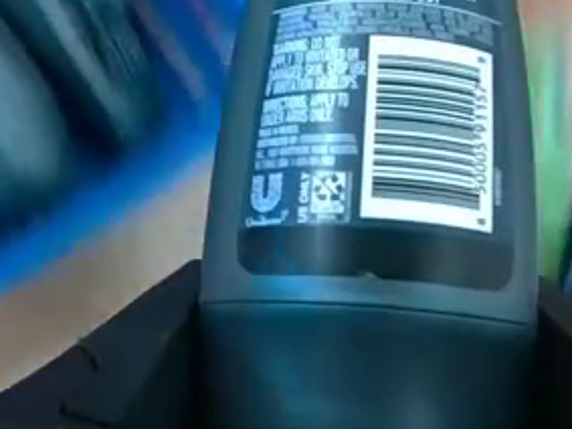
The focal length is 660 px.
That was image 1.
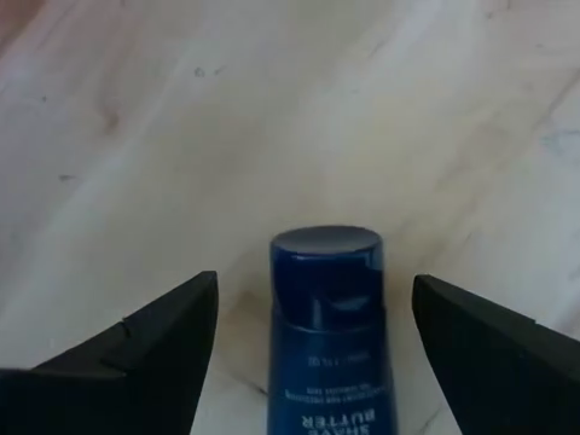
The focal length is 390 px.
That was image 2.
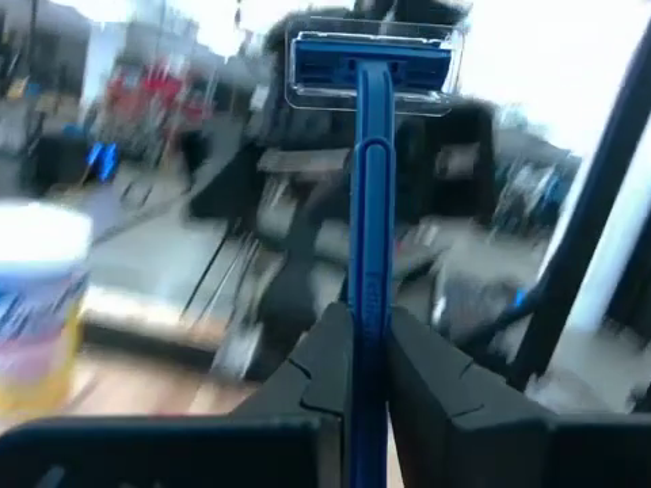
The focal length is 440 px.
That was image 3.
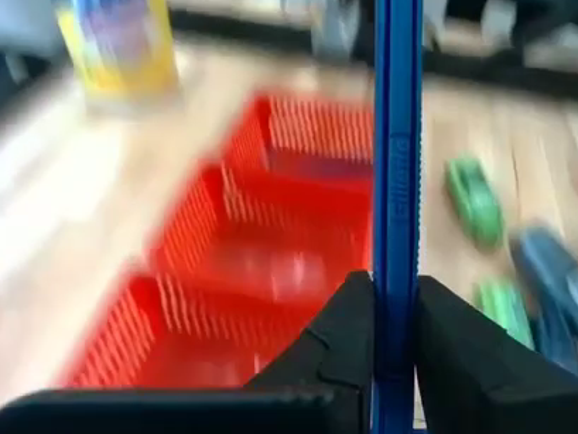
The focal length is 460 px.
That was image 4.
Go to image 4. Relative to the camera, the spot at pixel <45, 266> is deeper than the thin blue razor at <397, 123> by 30 cm.
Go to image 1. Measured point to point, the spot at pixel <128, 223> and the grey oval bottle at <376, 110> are 15 cm apart.
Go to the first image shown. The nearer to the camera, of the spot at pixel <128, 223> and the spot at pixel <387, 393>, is the spot at pixel <387, 393>.
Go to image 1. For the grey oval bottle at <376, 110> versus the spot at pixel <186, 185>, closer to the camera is the grey oval bottle at <376, 110>.
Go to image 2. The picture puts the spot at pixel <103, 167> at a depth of 11 cm.
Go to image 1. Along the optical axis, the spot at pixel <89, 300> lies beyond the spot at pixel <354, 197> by 13 cm.
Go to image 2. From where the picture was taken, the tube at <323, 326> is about 9 cm away.
